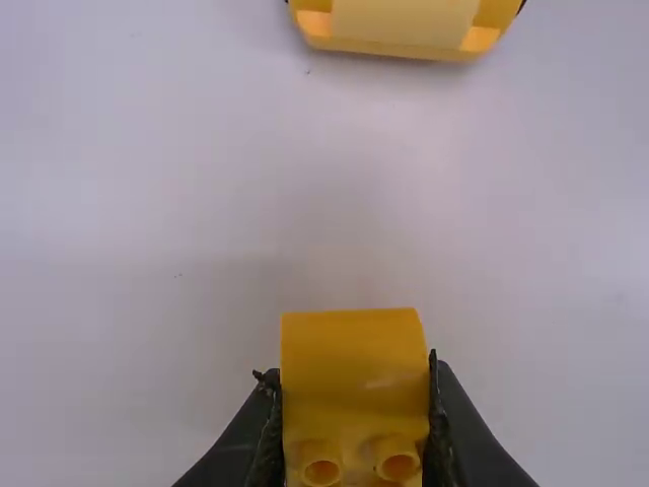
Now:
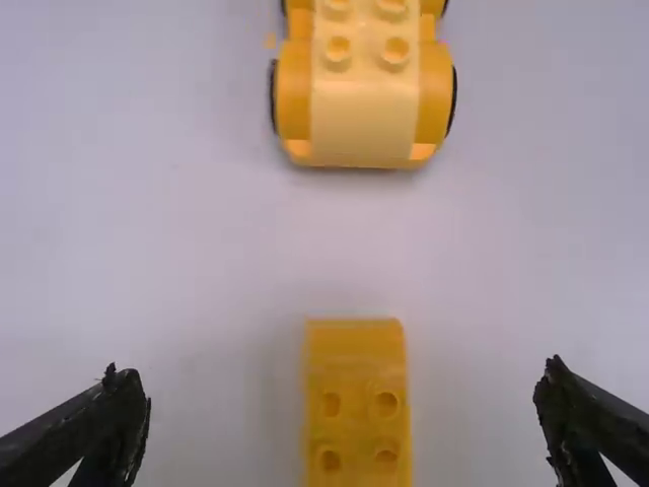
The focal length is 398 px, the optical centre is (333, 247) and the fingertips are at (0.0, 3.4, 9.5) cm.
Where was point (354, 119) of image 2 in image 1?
out of view
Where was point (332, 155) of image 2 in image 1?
[358, 38]
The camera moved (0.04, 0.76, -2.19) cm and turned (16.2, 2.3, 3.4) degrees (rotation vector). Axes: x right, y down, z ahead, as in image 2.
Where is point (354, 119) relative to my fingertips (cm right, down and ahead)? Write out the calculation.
In image 1: out of view, so can't triangulate
Depth ~ 11.8 cm
Right of the camera = (x - centre x) * depth / focal length = (354 - 333) * 11.8 / 398 = 0.6 cm
Down from the camera = (y - centre y) * depth / focal length = (119 - 247) * 11.8 / 398 = -3.8 cm
Offset = (right, down, depth) - fingertips = (0.6, -3.8, 11.8) - (0.0, 3.4, 9.5) = (0.6, -7.2, 2.3) cm
Between the fingers? no
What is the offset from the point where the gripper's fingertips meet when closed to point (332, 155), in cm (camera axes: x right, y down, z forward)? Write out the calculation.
In image 1: (358, 38)
Lens distortion: small, but the parallax is too slight for a reliable depth
Depth ~ 12.9 cm
Right of the camera = (x - centre x) * depth / focal length = (332 - 333) * 12.9 / 398 = 0.0 cm
Down from the camera = (y - centre y) * depth / focal length = (155 - 247) * 12.9 / 398 = -3.0 cm
Offset = (right, down, depth) - fingertips = (0.0, -3.0, 12.9) - (0.0, 3.4, 9.5) = (0.0, -6.4, 3.4) cm
Between the fingers? no
